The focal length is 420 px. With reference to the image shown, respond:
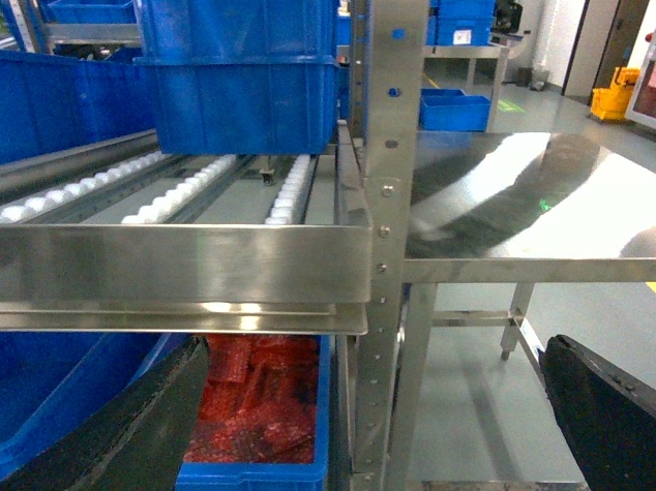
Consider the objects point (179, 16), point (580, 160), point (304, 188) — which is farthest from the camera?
point (580, 160)

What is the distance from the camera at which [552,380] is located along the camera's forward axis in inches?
3.72

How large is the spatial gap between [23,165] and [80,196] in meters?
0.117

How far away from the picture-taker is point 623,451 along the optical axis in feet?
0.242

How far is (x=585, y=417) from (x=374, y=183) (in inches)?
13.79

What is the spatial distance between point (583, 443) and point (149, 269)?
32.0cm

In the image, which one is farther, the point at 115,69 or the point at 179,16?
the point at 115,69

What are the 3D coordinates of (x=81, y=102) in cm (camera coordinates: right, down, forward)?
(-46.1, -26.7, 78.8)

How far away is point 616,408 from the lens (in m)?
0.075

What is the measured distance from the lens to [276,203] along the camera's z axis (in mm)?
484

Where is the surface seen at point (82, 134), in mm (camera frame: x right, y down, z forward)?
(-464, -209, 794)

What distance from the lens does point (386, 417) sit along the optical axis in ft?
2.038

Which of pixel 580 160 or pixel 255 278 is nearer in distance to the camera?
pixel 255 278

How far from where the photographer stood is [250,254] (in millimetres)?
326

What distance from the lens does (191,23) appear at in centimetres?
70.5

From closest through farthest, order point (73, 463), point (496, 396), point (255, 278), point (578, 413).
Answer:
point (73, 463) < point (578, 413) < point (255, 278) < point (496, 396)

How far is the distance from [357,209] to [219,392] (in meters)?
0.600

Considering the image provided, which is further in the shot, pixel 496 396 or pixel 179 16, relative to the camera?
pixel 496 396

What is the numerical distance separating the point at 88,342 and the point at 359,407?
2.474 ft

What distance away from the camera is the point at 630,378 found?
0.268ft

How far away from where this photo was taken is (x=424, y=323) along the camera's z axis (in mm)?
590

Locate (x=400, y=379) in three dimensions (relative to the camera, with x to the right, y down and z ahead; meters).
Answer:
(0.115, 0.212, 0.650)

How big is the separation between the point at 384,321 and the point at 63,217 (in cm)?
41.5
